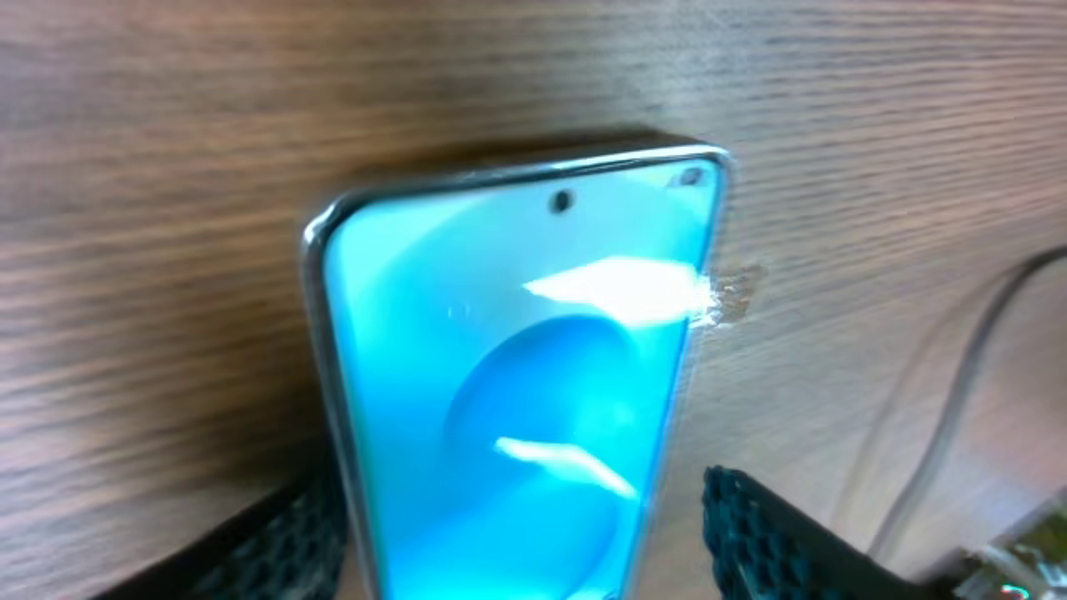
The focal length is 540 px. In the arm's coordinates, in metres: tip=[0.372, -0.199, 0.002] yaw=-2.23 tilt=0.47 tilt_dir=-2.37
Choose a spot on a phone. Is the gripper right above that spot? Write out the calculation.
Phone: pixel (502, 277)
Going straight down, the gripper lands at: (510, 463)
Offset right in the image: about 0.000 m
Offset up in the image: about 0.039 m
Image right, in the arm's axes = (cos(yaw), sin(yaw)) = (cos(-2.23), sin(-2.23)) = (-0.612, -0.790)
Image up, in the arm's axes = (-sin(yaw), cos(yaw)) = (0.790, -0.612)
Move = offset right * image right + offset up * image up = 0.000 * (-0.612, -0.790) + 0.039 * (0.790, -0.612) = (0.031, -0.024) m
Target = tip + move = (0.372, -0.199) + (0.031, -0.024) = (0.403, -0.223) m
Distance to move = sqrt(0.031^2 + (-0.024)^2) = 0.039 m
Lined up (within 0.02 m)? 0.039 >= 0.02, so no
